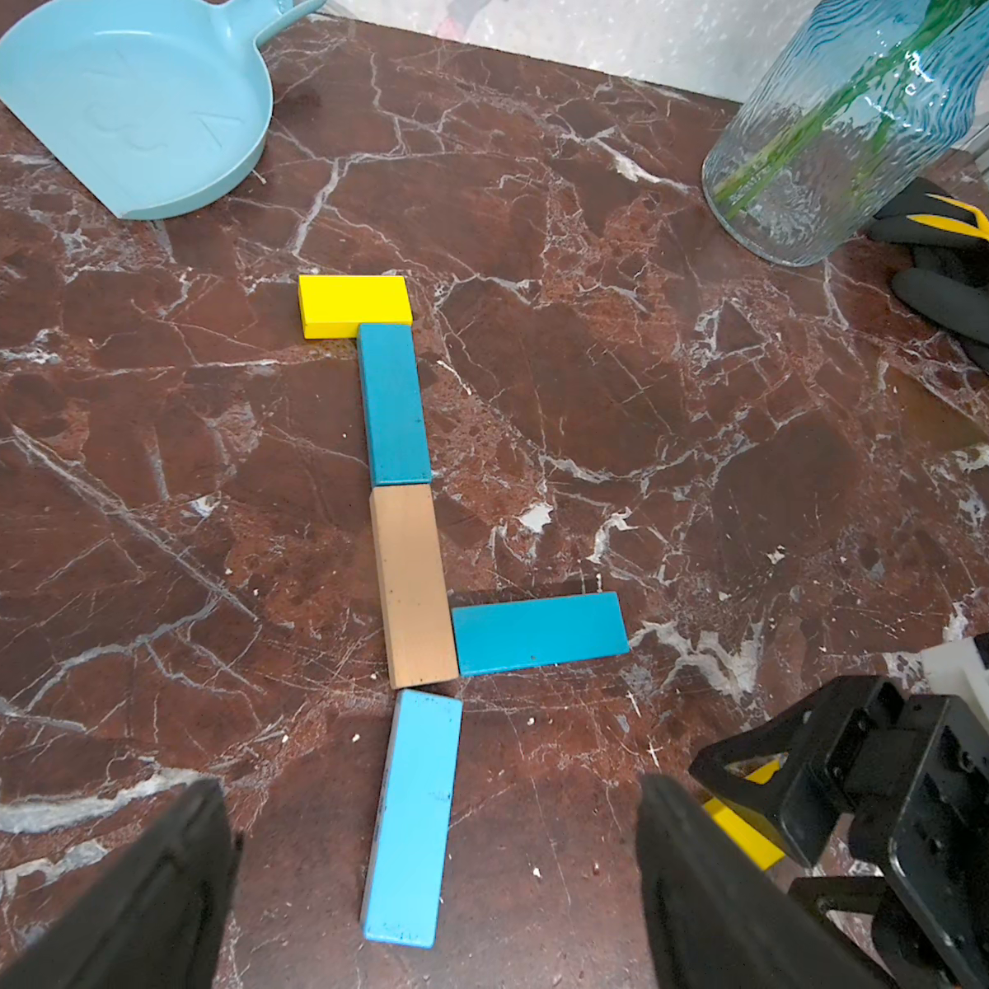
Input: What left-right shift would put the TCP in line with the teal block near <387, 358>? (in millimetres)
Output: Left: 23 mm.
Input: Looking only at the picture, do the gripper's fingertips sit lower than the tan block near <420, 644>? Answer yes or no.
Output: Yes.
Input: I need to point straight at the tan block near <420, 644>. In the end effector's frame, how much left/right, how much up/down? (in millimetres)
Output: Left: 4 mm, down: 86 mm.
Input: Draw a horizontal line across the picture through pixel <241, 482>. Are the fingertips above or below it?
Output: Below.
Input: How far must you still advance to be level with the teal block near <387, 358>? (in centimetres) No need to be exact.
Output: 24 cm.
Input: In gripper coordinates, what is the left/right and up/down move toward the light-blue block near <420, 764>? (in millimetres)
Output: Left: 4 mm, down: 117 mm.
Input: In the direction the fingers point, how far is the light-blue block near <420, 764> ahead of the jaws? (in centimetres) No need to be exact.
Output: 10 cm.
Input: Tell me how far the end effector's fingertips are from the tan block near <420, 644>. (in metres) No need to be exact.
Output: 0.16 m.
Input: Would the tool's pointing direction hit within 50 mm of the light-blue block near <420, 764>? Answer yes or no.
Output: No.
